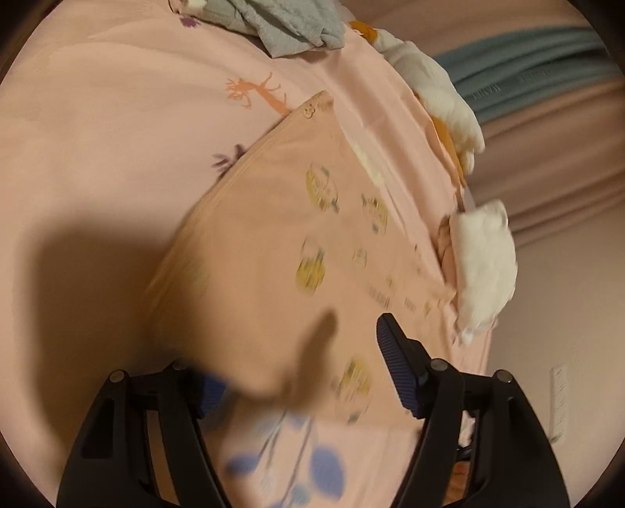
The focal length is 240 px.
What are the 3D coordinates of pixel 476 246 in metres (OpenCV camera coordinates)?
(0.320, -0.018, 0.394)

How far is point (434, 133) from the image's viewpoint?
0.384 metres

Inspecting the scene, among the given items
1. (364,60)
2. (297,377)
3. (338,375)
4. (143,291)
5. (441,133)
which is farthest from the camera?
(441,133)

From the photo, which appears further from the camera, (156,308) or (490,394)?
(156,308)

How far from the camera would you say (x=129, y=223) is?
0.267 feet

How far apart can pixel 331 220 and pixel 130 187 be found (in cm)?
14.2

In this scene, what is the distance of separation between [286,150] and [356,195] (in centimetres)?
8.6

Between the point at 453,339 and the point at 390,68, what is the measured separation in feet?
1.739

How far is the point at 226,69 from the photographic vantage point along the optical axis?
0.147 m

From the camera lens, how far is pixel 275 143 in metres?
0.160

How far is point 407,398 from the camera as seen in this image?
0.244ft

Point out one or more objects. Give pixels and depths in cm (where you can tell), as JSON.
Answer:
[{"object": "pink bedsheet", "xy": [97, 97]}, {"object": "grey garment", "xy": [281, 23]}, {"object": "small pink garment", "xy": [273, 242], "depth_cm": 13.9}]

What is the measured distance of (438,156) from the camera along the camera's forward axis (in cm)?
40.9

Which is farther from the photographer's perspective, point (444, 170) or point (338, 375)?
point (444, 170)

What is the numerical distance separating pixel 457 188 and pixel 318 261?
0.456 metres

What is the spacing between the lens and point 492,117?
768 mm

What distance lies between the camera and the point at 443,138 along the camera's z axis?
0.402 metres

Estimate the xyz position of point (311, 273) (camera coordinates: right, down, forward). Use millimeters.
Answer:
(-1, 11, 155)
